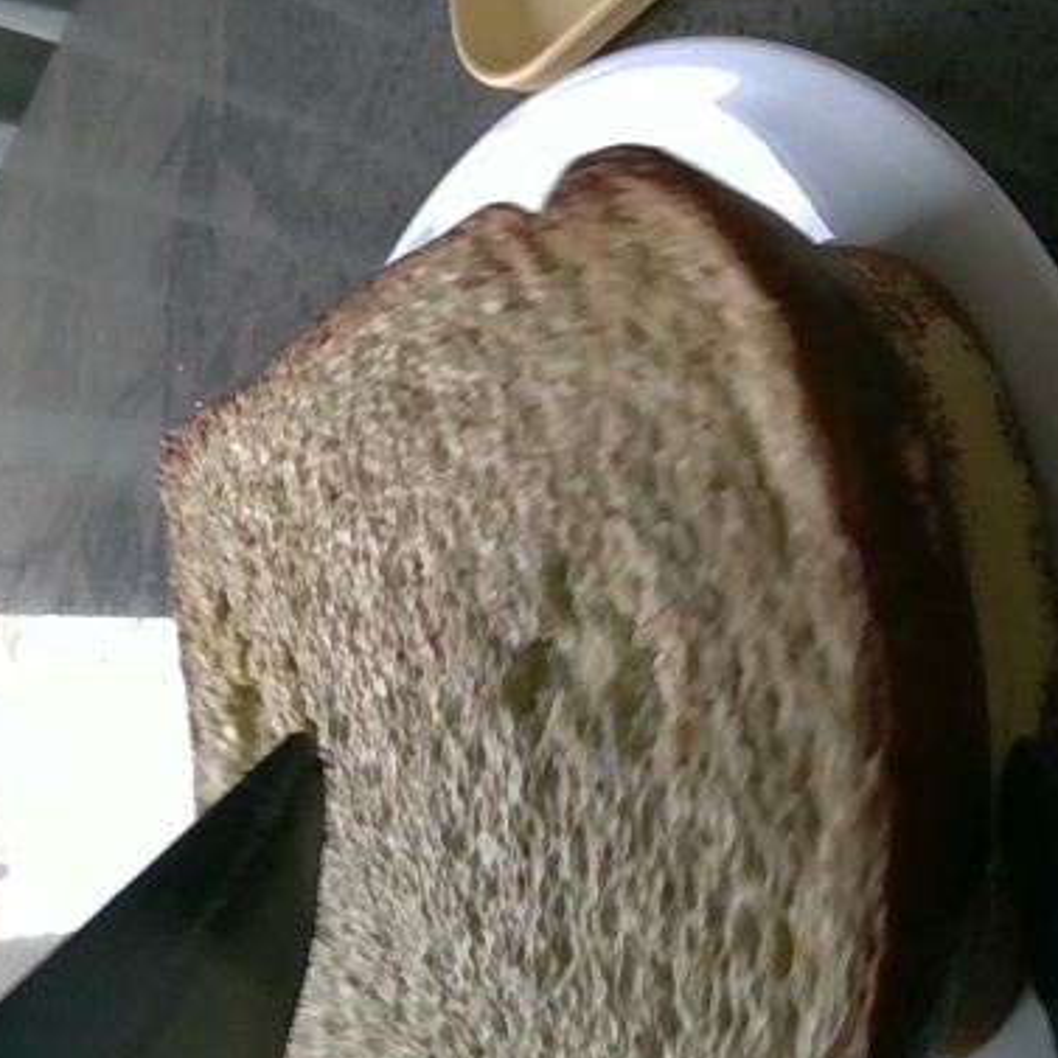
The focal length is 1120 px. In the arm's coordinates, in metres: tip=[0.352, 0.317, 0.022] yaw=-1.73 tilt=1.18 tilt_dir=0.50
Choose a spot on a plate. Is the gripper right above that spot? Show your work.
Plate: pixel (792, 127)
Going straight down, the gripper lands at: (685, 770)
Offset right in the image ≈ -0.013 m, ignoring height (the point only appears right of the landing spot because of the viewpoint)
Offset up in the image ≈ 0.091 m
Image right, in the arm's axes = (cos(yaw), sin(yaw)) = (cos(-1.73), sin(-1.73)) = (-0.159, -0.987)
Image up, in the arm's axes = (-sin(yaw), cos(yaw)) = (0.987, -0.159)
Move = offset right × image right + offset up × image up = -0.013 × (-0.159, -0.987) + 0.091 × (0.987, -0.159) = (0.092, -0.002) m
Target = tip + move = (0.352, 0.317) + (0.092, -0.002) = (0.444, 0.315) m
Length of the move = √(0.092² + (-0.002)²) = 0.092 m
Lined up (within 0.02 m)? 0.092 ≥ 0.02, so no
